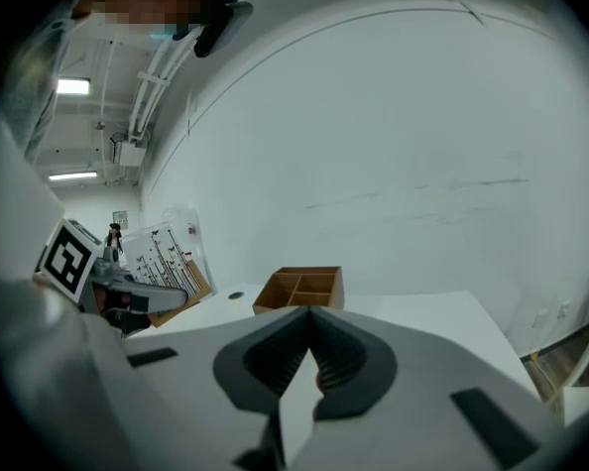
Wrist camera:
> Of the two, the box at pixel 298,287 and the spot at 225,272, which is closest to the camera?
The box at pixel 298,287
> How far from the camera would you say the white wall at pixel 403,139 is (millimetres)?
Around 426 millimetres
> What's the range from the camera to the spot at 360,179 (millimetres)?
Around 542 millimetres
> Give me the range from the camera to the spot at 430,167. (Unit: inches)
Around 15.5 inches
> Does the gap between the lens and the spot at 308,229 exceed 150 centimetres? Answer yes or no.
No
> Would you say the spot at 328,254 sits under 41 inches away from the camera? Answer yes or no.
Yes
